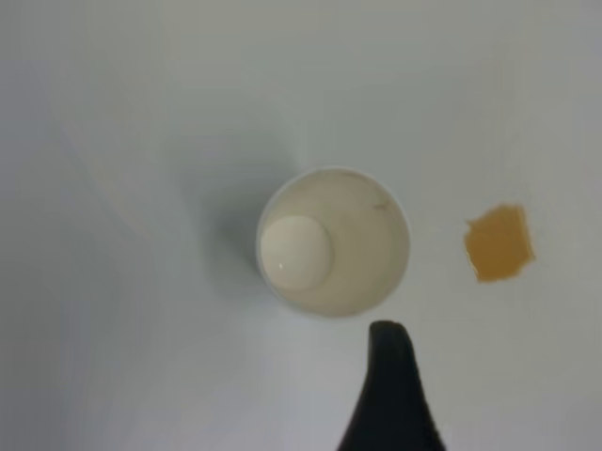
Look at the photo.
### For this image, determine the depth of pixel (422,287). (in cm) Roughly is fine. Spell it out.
Forty-six centimetres

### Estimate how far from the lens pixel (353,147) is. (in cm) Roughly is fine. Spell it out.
Forty-six centimetres

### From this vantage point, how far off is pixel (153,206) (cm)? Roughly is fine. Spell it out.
Forty-two centimetres

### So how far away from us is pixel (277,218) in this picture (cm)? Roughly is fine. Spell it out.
Forty-four centimetres

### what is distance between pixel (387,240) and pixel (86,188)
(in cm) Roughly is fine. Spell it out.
Twenty-two centimetres

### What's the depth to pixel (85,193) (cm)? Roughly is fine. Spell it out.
Forty-one centimetres

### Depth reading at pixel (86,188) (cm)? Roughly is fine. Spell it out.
Forty-one centimetres

